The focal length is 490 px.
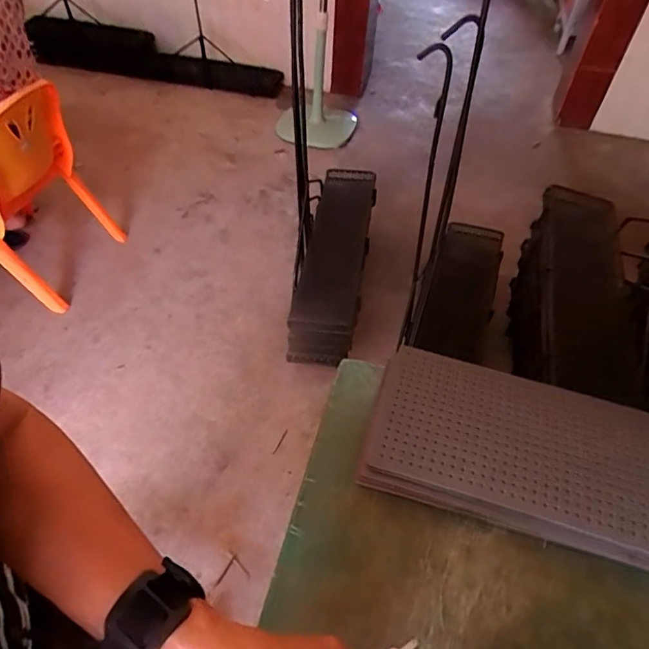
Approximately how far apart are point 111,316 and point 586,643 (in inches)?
47.28

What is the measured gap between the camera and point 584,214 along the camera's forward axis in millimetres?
1205

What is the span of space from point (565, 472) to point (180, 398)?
0.893 m

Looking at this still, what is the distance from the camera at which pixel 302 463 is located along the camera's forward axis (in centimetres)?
105.8

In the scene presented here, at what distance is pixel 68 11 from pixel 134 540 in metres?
2.108

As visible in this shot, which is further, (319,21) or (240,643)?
(319,21)

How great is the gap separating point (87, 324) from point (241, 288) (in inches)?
15.83

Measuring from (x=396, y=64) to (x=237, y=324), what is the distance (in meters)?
1.567

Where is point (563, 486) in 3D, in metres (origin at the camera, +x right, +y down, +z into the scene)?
(0.202, 0.137, 0.411)

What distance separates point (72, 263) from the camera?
4.595 feet

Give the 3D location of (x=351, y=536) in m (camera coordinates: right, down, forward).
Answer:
(0.023, 0.179, 0.411)

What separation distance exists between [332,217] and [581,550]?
1.158 meters

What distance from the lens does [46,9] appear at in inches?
69.75

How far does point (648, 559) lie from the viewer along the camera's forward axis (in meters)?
0.387

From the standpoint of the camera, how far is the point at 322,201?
143.3 centimetres

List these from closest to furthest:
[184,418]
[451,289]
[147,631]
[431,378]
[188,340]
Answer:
[147,631] < [431,378] < [184,418] < [188,340] < [451,289]

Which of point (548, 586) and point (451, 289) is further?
point (451, 289)

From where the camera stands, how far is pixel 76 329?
1.203m

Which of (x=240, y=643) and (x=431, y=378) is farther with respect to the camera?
(x=431, y=378)

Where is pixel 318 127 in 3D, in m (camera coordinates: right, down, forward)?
(-0.022, -0.721, 1.783)

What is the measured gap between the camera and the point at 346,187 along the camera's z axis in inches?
55.05

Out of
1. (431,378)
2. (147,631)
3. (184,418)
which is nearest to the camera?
(147,631)

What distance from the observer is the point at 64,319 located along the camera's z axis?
1.227 metres
